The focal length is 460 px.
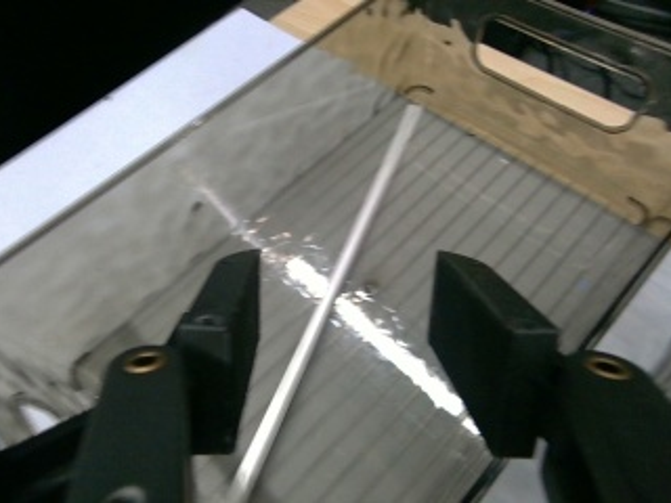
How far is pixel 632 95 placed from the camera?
0.703 feet

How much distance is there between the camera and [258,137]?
0.691 ft

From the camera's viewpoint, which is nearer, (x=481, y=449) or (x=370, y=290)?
(x=481, y=449)

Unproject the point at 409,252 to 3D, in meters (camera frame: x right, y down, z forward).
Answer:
(0.036, 0.001, 0.226)

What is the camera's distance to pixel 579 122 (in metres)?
0.233

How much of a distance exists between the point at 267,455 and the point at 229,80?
0.234 meters

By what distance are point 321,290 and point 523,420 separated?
14.8 centimetres

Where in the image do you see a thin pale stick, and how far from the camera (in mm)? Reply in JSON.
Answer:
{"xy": [344, 265], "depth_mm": 223}

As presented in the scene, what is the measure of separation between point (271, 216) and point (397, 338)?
90mm

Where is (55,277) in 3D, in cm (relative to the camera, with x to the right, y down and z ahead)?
(-10.9, 1.0, 16.8)

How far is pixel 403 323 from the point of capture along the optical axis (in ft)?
0.683

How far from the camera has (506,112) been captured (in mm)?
254

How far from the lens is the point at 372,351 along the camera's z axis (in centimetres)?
20.2

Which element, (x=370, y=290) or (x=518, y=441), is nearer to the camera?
(x=518, y=441)

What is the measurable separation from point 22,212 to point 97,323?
10.3 cm

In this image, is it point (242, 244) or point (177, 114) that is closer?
point (242, 244)

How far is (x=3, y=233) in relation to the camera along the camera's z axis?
0.241 m

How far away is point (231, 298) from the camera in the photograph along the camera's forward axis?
7.9 centimetres
